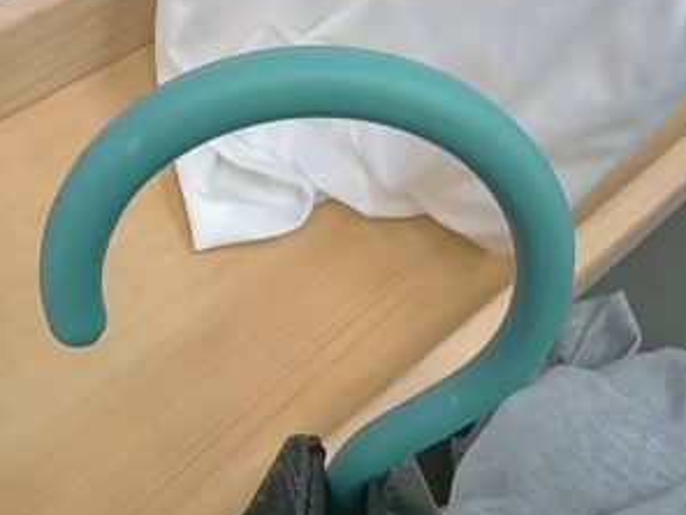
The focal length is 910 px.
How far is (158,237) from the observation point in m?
0.375

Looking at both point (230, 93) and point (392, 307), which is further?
point (392, 307)

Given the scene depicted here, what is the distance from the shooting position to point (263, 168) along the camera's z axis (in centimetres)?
38.5

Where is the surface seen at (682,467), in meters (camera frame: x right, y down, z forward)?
(0.115, 0.071, 0.302)

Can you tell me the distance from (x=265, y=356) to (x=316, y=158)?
0.298ft

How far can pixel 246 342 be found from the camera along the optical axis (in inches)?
14.02

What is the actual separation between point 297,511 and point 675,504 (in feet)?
0.712

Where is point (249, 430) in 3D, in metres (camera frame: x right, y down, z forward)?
(-0.035, 0.065, 0.336)

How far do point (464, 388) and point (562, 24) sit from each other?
203 mm

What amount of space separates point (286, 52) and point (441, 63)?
0.878 feet

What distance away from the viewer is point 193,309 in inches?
14.17

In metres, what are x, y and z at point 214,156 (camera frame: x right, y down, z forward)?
(-0.054, -0.042, 0.385)

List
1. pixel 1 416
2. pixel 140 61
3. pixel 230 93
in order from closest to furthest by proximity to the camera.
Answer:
pixel 230 93 → pixel 1 416 → pixel 140 61

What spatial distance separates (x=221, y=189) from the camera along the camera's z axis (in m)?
0.379

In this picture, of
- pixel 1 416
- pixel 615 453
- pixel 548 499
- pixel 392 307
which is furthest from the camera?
pixel 392 307

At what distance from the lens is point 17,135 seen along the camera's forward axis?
0.389m

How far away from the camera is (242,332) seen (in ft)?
1.173

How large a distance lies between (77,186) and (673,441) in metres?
0.266

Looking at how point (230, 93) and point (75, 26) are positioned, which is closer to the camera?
point (230, 93)

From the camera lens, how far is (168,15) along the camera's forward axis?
37.3cm

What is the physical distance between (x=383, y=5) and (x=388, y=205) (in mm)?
80

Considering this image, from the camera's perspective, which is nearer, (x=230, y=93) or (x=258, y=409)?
(x=230, y=93)

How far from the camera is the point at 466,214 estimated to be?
36.0 cm
